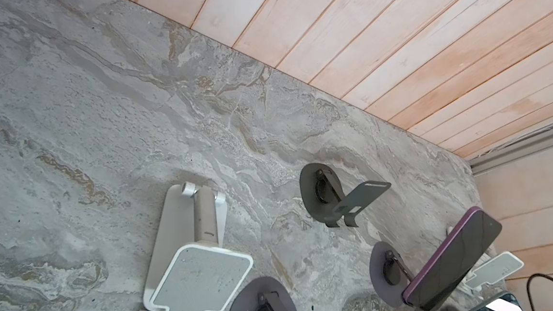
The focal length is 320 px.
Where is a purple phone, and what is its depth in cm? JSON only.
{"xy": [477, 230], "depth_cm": 40.6}
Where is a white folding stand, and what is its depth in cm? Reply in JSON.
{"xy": [198, 274], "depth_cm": 26.0}
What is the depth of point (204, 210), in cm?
30.5
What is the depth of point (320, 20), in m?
0.461
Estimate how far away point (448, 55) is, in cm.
53.7
